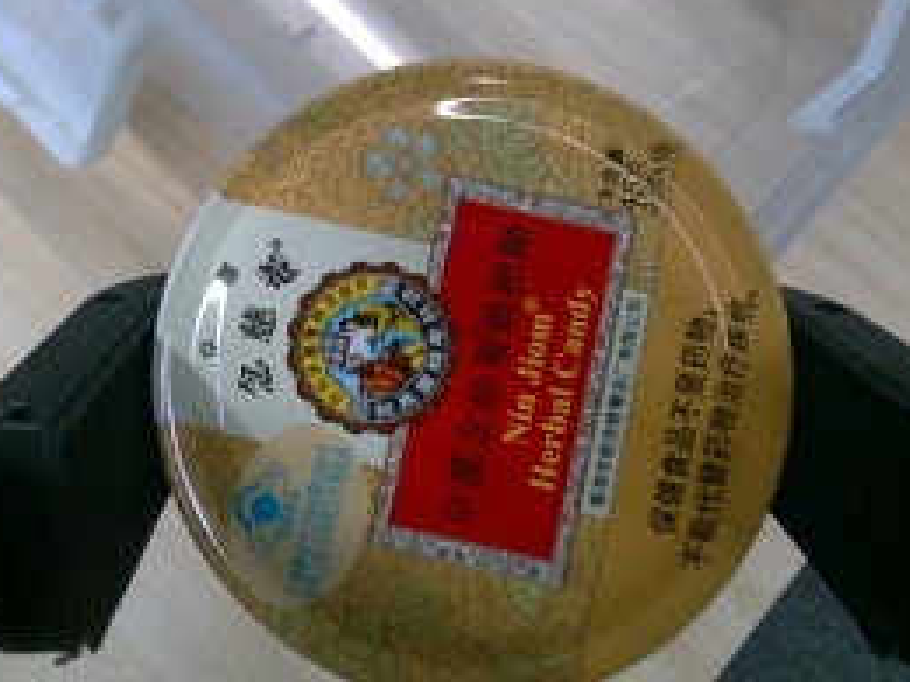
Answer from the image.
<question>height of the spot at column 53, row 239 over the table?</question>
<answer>0 millimeters</answer>
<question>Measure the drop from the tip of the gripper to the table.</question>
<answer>130 millimeters</answer>
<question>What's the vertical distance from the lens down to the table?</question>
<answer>240 millimeters</answer>
